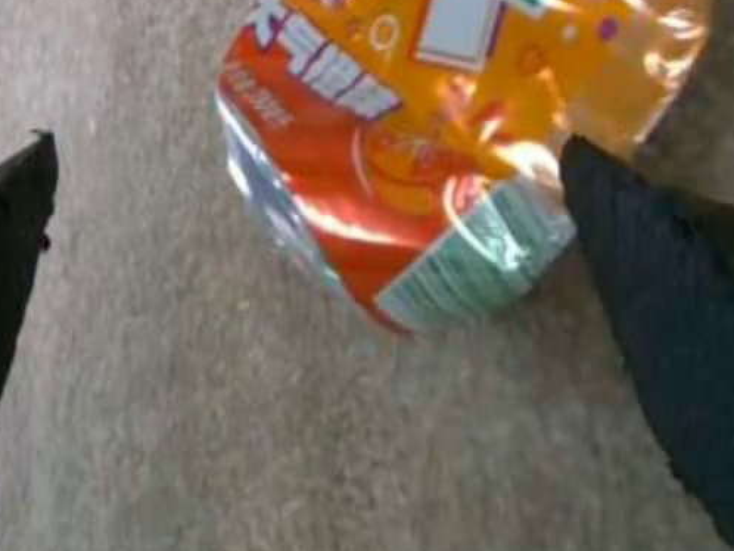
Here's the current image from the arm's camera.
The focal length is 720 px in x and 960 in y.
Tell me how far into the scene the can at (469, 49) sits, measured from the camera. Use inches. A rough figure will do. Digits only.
6
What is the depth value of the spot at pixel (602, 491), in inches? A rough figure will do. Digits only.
6
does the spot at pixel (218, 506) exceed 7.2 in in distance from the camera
yes
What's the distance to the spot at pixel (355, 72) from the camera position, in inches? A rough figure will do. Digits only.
6
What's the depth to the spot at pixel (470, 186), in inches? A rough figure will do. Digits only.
6
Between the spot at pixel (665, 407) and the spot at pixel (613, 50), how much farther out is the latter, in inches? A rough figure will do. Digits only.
1
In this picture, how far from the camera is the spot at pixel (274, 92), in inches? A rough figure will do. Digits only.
6
